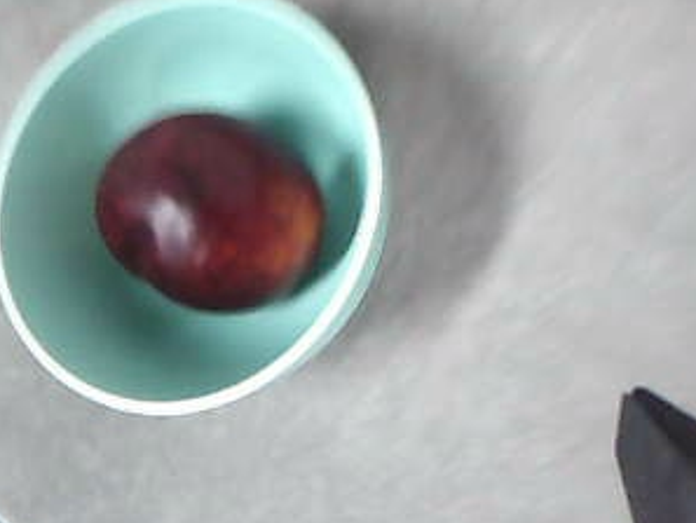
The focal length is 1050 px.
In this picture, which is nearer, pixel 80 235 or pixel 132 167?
pixel 132 167

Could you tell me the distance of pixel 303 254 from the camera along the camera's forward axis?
30.4cm

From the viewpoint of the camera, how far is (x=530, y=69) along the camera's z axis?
31.9cm

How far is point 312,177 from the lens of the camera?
1.051 ft

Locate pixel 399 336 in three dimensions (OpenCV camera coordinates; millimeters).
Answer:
(15, 22, 319)

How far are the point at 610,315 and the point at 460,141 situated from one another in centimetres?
6.8

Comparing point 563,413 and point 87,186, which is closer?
point 563,413

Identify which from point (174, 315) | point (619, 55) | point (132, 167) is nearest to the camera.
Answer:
point (132, 167)

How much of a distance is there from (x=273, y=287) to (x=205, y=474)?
0.070m

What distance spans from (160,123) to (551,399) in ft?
0.442

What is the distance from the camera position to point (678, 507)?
0.108 metres

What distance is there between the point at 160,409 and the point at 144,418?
0.211 ft

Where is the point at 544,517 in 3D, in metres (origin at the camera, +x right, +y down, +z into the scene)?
(0.053, 0.069, 0.297)

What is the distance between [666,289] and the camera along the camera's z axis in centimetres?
29.6

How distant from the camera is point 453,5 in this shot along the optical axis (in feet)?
1.083

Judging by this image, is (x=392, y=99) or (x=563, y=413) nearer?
(x=563, y=413)

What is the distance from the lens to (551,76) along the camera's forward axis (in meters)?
0.316

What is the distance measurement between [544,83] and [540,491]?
11.7cm

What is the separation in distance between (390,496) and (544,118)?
119mm

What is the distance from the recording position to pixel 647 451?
0.115 metres

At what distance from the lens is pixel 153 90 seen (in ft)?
1.100

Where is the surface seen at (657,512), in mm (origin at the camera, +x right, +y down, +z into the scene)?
(32, 26, 113)

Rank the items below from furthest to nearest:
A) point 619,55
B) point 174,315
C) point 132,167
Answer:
point 174,315 → point 619,55 → point 132,167
